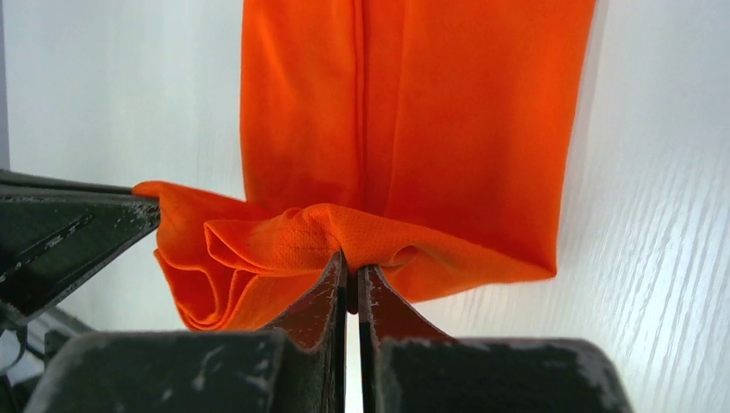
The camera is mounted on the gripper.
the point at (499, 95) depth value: 19.7 cm
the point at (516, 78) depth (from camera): 19.3 cm
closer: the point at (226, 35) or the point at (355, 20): the point at (355, 20)
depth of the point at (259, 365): 3.3 cm
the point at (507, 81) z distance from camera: 19.5 cm
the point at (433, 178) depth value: 21.2 cm
